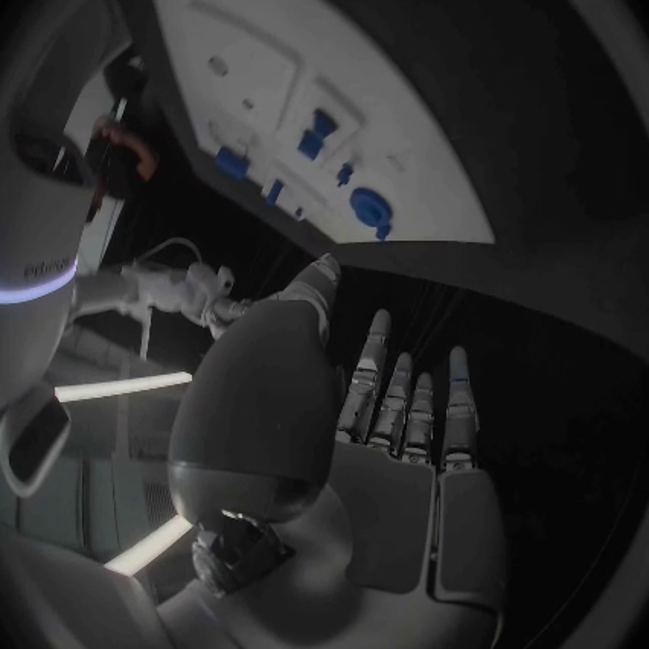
Q1. What's the distance to the surface at [299, 105] from the camera position?
A1. roughly 153mm

Q2. Estimate the camera's range to the surface at [367, 124].
A2. roughly 141mm

Q3. Let me know the depth of the surface at [316, 99].
A3. roughly 132mm

Q4. Distance to the surface at [291, 175] exceeds distance to the surface at [418, 107] by how much?
A4. roughly 176mm

Q5. Determine whether the surface at [220, 118] or the surface at [322, 200] is closer to the camera.
A5. the surface at [220, 118]

Q6. What distance is there between the surface at [299, 105] and the surface at [220, 118]?
A6. roughly 137mm

